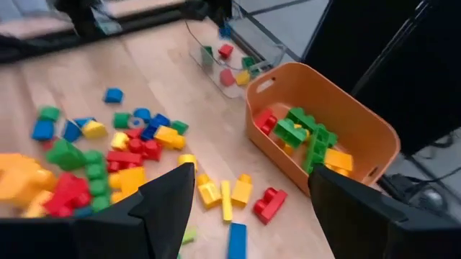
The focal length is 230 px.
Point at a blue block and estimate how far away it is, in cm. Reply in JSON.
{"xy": [238, 231], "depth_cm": 39.9}
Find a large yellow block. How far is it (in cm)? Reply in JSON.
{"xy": [243, 186], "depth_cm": 43.3}
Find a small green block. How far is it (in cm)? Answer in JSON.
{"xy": [180, 126], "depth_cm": 50.4}
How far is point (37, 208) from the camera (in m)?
0.37
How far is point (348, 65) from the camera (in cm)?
151.6
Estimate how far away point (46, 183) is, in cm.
37.7
